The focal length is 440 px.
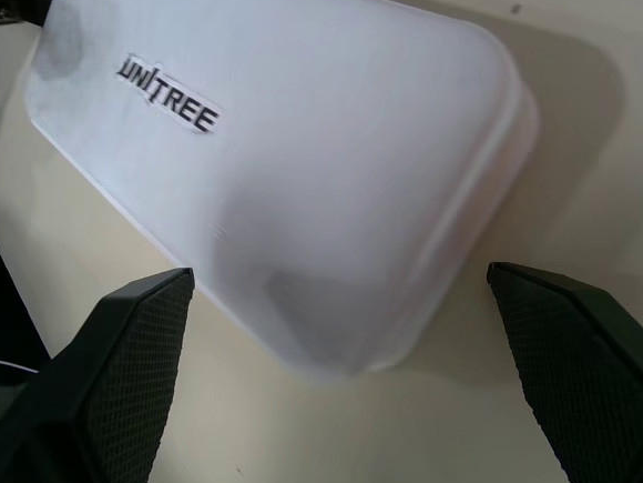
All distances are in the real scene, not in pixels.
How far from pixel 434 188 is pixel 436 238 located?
0.033ft

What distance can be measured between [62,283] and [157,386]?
0.581ft

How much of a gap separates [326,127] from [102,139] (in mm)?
92

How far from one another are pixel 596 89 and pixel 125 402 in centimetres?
10.9

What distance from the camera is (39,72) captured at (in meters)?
0.189

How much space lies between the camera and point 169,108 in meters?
0.133

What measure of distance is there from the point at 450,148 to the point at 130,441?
0.077 m

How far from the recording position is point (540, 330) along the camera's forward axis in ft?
0.265

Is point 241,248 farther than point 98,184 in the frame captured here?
No

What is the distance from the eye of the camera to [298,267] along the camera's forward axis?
0.097 m

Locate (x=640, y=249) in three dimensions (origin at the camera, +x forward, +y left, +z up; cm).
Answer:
(9.0, -6.5, -0.2)

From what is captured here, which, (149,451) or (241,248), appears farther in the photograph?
(241,248)

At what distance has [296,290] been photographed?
0.326ft

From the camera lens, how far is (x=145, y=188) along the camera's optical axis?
0.128 metres

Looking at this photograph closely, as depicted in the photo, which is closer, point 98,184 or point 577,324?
point 577,324

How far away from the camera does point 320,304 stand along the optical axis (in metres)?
0.098

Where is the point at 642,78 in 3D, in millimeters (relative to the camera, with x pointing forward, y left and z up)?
(91, -66, 34)

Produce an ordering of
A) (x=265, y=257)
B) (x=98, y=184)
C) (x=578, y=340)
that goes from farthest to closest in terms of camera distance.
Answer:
(x=98, y=184)
(x=265, y=257)
(x=578, y=340)

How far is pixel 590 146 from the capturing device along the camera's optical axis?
0.093 meters

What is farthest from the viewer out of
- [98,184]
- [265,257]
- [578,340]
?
[98,184]

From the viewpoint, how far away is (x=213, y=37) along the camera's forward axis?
0.123 m

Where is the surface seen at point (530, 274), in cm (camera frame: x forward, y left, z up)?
(8.4, -4.0, -0.6)

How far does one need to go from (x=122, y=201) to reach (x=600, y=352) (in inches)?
5.03
